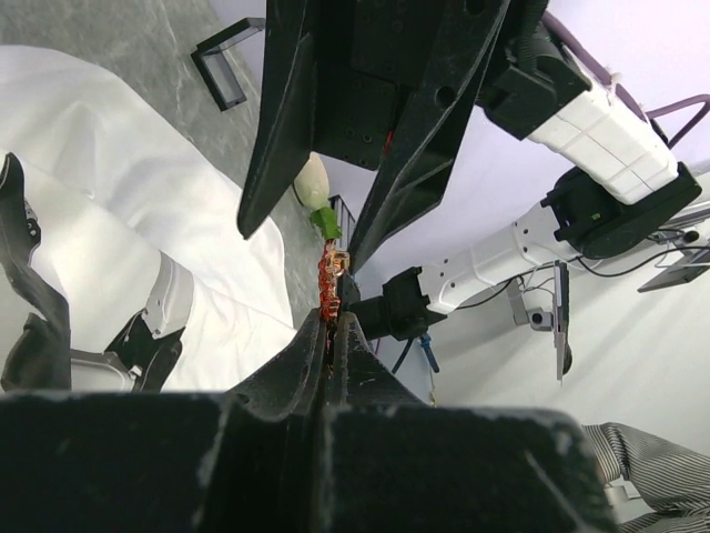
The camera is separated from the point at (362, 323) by 65.0cm.
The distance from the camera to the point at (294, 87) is 18.3cm.
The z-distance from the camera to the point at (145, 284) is 28.1cm.
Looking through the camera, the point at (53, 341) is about 17.8cm away.
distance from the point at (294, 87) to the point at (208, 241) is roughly 25.2cm
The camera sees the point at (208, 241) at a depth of 40.4cm.
